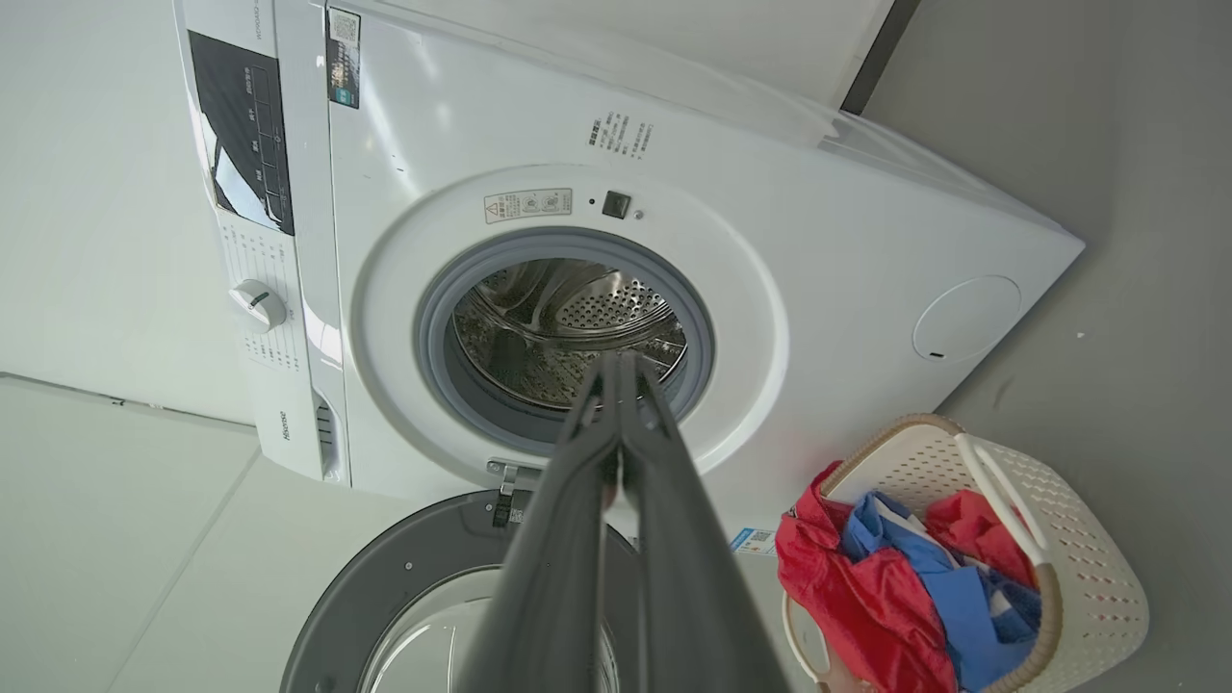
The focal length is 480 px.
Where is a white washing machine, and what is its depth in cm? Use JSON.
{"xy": [506, 205], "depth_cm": 43.7}
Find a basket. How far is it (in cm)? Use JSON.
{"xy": [921, 460], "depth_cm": 51.8}
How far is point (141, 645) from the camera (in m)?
1.01
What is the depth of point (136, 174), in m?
1.02
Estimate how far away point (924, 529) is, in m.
0.52
